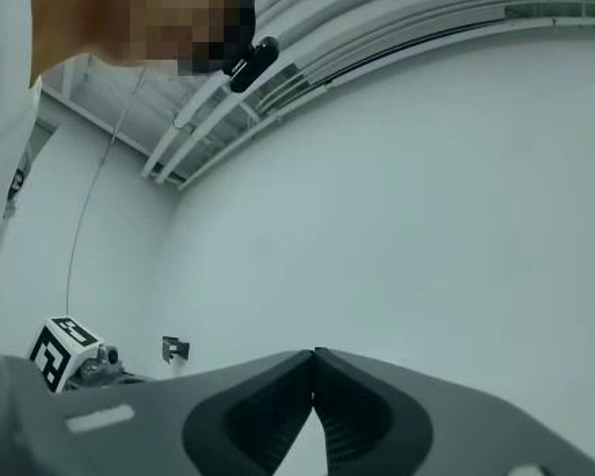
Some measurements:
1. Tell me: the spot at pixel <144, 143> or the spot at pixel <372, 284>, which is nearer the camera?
spot at pixel <372, 284>
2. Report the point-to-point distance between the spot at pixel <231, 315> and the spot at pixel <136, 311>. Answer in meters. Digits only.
1.81
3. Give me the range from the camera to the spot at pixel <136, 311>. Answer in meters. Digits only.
1.90
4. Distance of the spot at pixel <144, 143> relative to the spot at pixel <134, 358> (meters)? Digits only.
2.59
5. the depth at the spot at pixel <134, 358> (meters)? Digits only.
1.69
